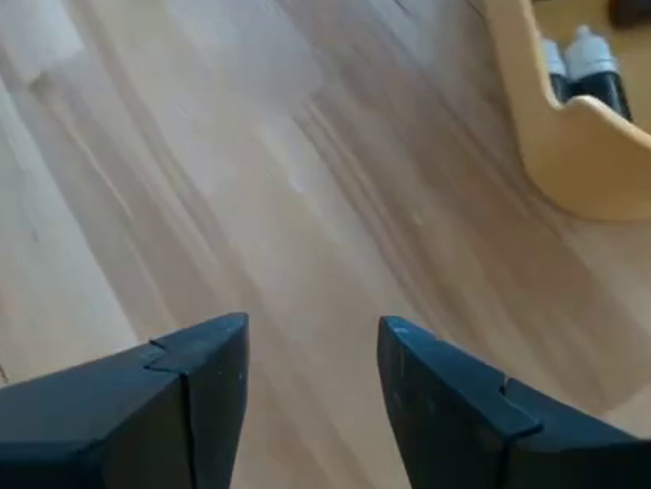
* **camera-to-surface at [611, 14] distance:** 22.9 cm
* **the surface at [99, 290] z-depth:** 20.3 cm
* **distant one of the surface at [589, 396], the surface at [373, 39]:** the surface at [373, 39]
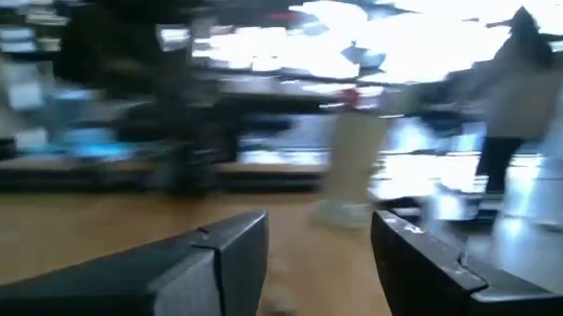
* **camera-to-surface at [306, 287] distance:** 41.4 cm
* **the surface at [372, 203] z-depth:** 65.9 cm
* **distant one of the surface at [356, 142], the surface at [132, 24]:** the surface at [356, 142]
